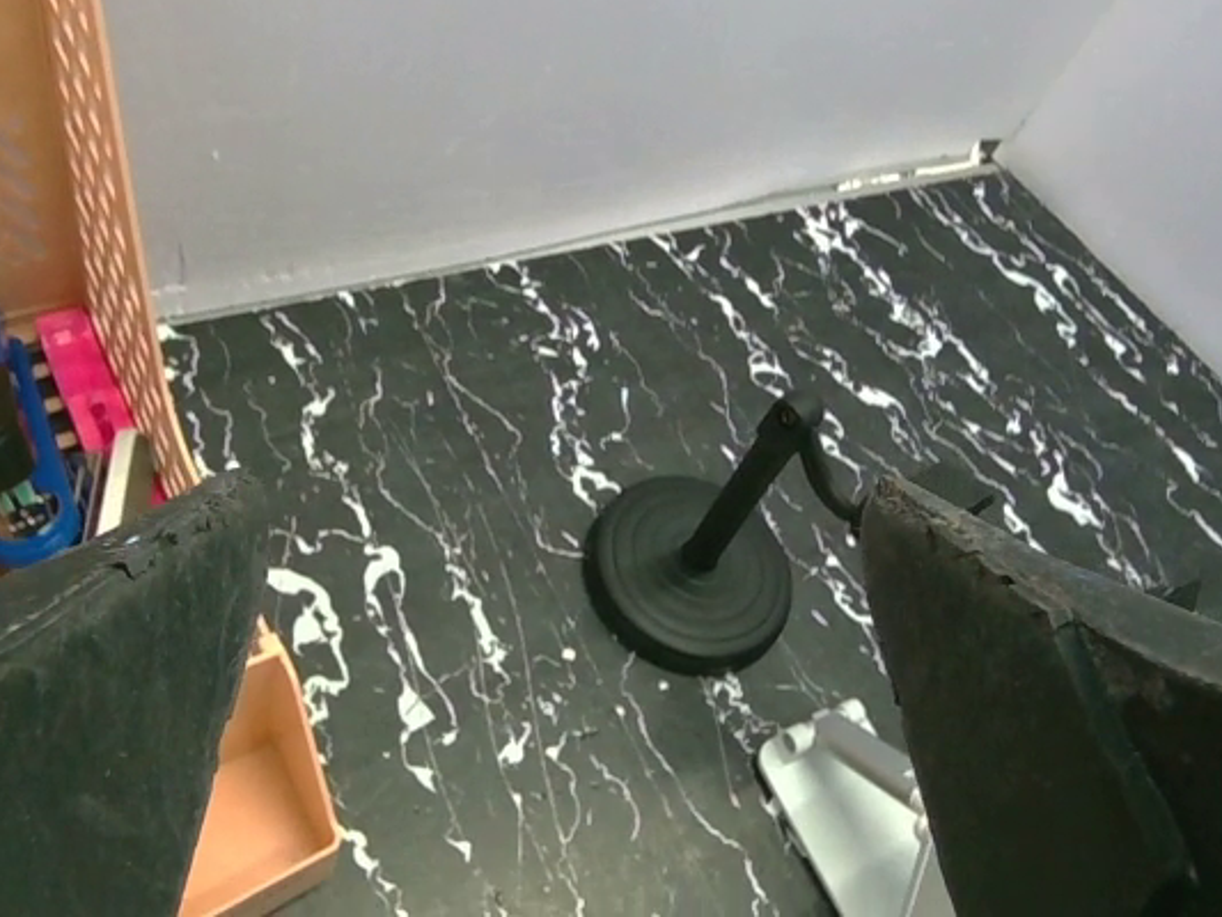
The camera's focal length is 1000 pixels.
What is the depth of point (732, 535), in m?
0.490
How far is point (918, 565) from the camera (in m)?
0.126
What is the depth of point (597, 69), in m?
0.600
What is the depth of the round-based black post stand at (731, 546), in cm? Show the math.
True span: about 9.4 cm
Opposite edges: (691, 478), (781, 630)
Apparent span = sqrt((781 - 691)^2 + (630 - 478)^2) = 177 px
Distance from the camera = focal length * true span / apparent span = 1000 * 9.4 / 177 = 53.1 cm
